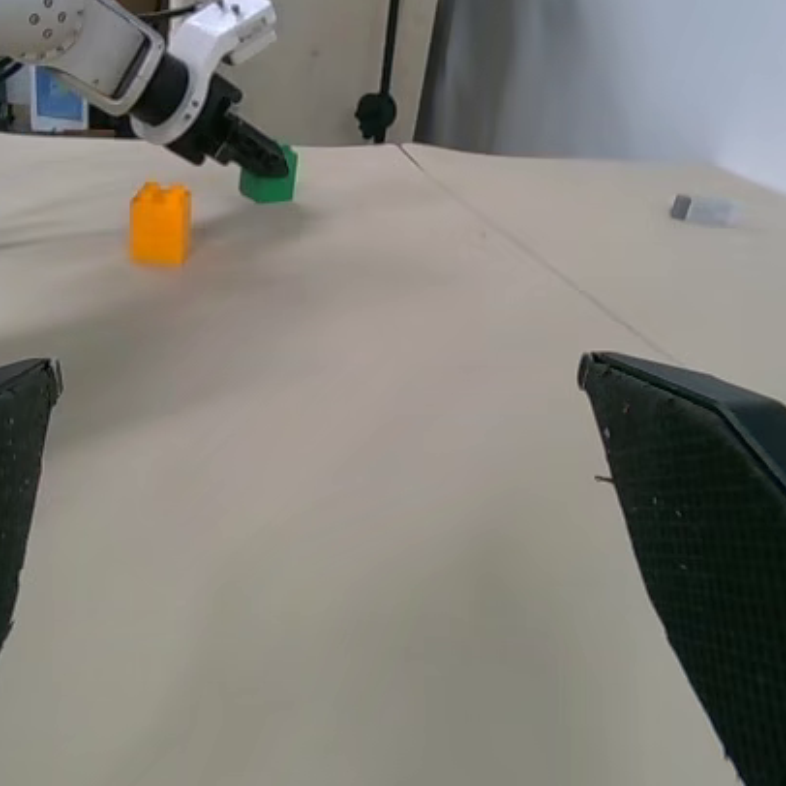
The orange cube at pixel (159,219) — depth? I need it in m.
Roughly 0.44 metres.

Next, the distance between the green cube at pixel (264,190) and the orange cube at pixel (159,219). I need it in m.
I get 0.14 metres.

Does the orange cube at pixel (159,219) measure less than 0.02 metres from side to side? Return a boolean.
False

